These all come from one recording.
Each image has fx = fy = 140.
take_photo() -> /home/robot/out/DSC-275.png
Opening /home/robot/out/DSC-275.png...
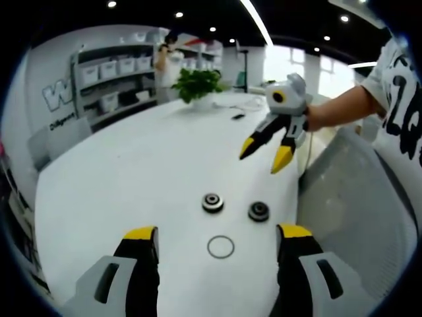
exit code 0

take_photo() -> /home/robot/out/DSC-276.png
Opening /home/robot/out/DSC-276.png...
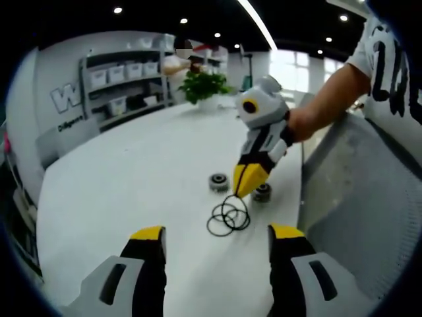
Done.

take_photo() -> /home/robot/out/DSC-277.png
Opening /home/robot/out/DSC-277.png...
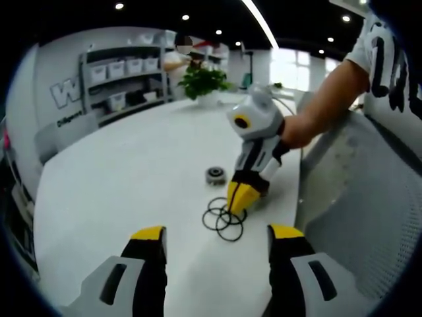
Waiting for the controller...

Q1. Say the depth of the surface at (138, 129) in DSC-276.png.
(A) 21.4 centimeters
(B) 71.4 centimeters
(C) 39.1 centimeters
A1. B

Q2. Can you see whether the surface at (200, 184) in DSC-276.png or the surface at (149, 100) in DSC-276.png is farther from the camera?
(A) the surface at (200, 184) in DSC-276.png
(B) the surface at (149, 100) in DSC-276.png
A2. B

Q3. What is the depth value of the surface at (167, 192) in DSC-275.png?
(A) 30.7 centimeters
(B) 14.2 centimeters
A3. A

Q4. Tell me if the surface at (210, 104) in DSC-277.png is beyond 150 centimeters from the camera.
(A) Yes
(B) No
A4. B

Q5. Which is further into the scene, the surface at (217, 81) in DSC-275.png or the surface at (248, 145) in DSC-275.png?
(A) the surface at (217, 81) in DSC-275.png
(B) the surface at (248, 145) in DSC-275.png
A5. A

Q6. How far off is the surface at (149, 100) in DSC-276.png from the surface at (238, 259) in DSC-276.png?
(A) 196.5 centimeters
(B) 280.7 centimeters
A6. B

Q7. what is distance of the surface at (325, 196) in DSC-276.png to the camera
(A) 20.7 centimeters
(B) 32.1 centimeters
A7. A

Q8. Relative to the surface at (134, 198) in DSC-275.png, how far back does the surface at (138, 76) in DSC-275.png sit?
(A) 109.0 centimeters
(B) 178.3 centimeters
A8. B

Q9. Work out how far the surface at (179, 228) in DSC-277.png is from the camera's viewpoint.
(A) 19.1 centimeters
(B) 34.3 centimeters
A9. A

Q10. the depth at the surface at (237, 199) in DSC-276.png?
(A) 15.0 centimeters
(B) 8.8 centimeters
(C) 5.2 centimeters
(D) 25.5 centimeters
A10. D

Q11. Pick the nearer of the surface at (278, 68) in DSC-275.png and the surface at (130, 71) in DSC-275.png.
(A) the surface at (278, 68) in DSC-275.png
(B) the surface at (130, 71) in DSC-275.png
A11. B

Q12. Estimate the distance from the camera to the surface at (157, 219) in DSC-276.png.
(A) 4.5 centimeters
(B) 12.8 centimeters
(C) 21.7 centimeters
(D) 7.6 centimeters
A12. C

